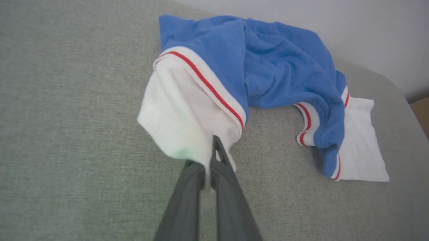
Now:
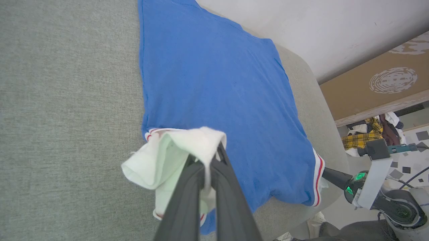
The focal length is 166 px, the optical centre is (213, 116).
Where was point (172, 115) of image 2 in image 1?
hidden
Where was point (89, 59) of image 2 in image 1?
[139, 136]
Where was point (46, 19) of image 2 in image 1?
[93, 85]
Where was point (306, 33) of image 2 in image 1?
[393, 47]
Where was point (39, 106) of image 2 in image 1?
[77, 216]
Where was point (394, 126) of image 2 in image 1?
out of view
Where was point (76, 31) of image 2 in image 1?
[126, 98]
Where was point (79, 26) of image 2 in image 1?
[130, 90]
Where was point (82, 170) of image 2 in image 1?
out of view
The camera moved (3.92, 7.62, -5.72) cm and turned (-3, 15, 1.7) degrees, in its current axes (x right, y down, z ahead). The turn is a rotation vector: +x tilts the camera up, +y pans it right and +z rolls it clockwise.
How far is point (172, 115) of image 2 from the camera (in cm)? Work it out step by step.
Same point in image 1: hidden, so can't triangulate
Estimated depth ≈ 20.5 cm
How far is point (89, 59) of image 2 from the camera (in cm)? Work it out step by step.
Same point in image 1: (139, 136)
Lens distortion: small
Corrected for the turn = (139, 136) rotated by (3, -15, -1.7) degrees = (80, 133)
Shift in y = 133 − 59 = 74 px
Pixels from centre = 133 − 116 = 17 px
Depth = (focal length × move down − pixels from centre × move ahead) / shift = (166 × 7.62 − 17 × (-5.72)) / 74 = (1264.92 − (-97.24)) / 74 = 1362.16 / 74 = 18.4 cm
